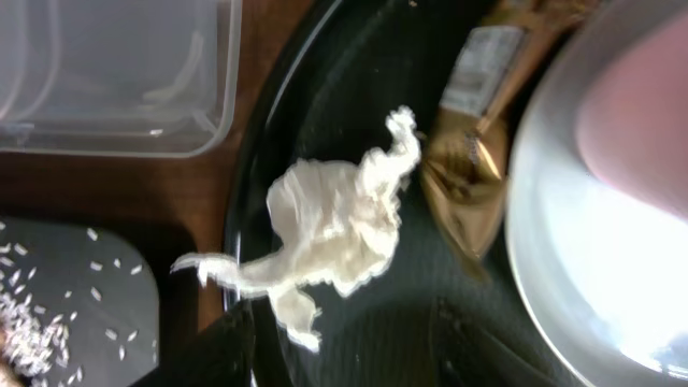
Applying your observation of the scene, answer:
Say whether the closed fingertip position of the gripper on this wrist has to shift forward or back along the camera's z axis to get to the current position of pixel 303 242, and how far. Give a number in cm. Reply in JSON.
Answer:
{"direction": "forward", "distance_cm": 3.6}

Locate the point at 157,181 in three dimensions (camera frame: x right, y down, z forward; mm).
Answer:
(-92, -6, 170)

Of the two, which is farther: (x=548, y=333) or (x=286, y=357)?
(x=286, y=357)

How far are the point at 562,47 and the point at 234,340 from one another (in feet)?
0.428

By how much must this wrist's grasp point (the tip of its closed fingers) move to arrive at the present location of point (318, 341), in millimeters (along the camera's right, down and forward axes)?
(-12, 37, 72)

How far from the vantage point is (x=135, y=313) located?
18.0 cm

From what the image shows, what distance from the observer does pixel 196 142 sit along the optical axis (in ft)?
0.527

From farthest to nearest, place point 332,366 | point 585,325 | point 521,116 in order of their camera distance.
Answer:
1. point 332,366
2. point 585,325
3. point 521,116

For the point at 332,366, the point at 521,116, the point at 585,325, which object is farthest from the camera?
the point at 332,366

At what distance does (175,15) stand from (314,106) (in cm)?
7.6

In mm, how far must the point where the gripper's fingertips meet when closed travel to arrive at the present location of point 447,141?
68

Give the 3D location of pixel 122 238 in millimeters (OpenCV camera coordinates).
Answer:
(-114, 22, 177)

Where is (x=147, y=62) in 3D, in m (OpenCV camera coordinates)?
(-0.091, -0.061, 0.160)

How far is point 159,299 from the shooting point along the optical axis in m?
0.177

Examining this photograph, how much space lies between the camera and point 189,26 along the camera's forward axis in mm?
155

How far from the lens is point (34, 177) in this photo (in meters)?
0.180

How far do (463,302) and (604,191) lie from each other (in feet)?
0.238

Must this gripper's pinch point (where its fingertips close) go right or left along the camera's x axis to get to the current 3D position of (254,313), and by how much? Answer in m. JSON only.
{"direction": "left", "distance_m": 0.041}

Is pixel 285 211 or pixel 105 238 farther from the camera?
pixel 105 238

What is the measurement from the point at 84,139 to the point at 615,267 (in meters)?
0.247

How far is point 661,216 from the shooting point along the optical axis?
5.36 inches

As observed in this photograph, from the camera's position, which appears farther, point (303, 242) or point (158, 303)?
point (158, 303)

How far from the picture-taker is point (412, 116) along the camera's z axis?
0.146 meters

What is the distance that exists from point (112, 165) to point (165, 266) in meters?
0.057

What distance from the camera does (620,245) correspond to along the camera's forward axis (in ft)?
0.458

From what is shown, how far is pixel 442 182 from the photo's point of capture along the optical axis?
0.395ft

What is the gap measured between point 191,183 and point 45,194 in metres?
0.084
